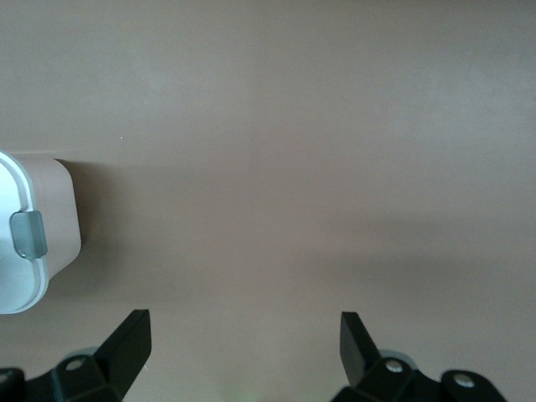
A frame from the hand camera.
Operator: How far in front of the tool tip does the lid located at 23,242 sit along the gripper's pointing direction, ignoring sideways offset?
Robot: 27.1 cm.
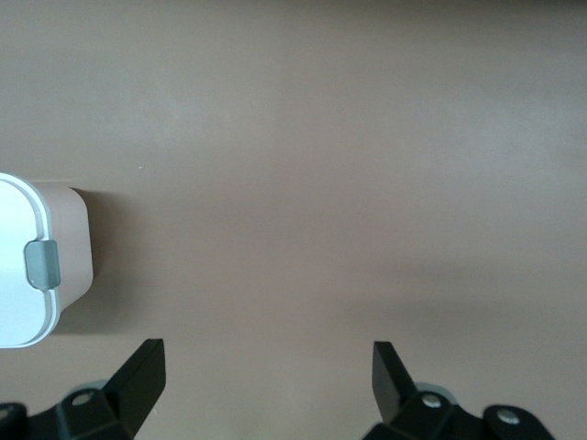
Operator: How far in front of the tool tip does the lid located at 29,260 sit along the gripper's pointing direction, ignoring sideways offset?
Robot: 29.8 cm.
